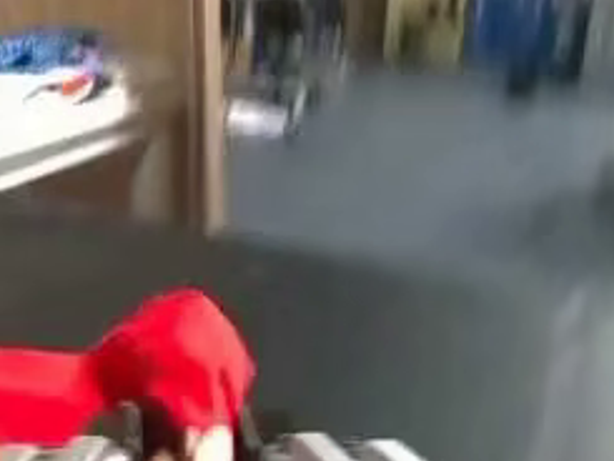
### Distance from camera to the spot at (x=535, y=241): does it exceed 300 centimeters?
no

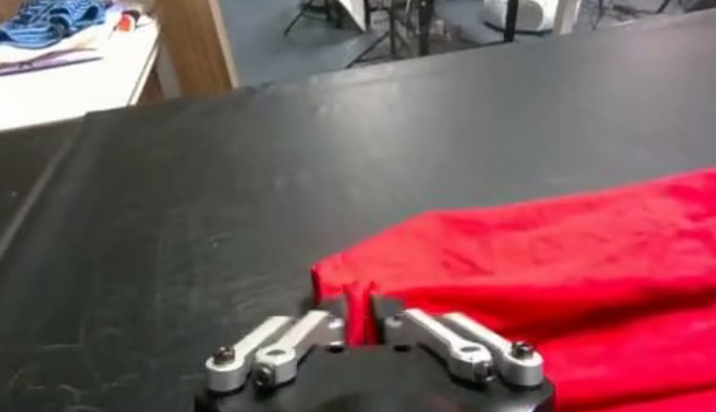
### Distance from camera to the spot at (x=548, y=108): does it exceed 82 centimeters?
no

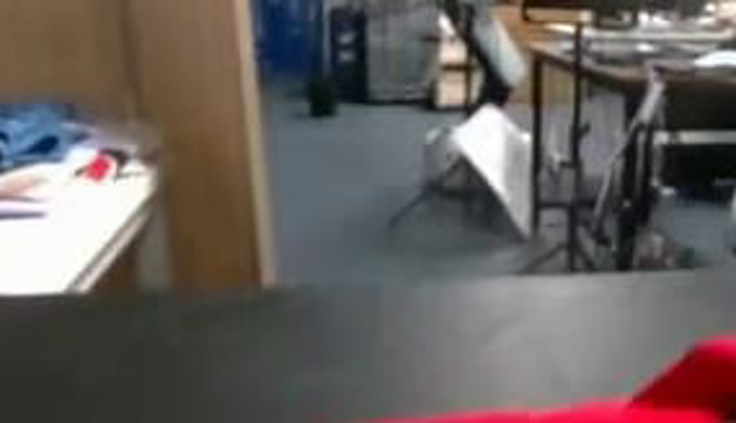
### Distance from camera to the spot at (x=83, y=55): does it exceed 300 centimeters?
no

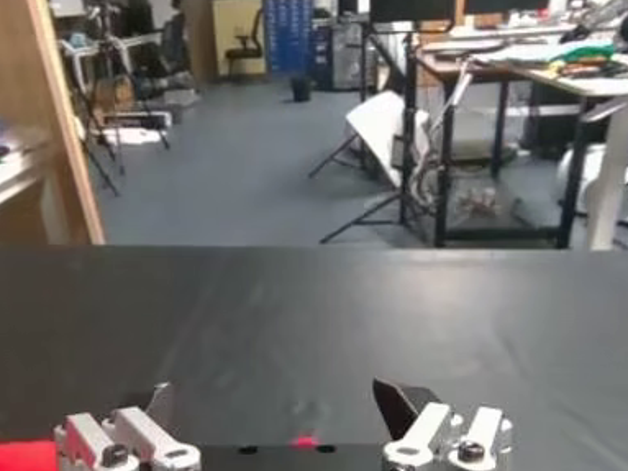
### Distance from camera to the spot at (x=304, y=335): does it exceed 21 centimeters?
yes

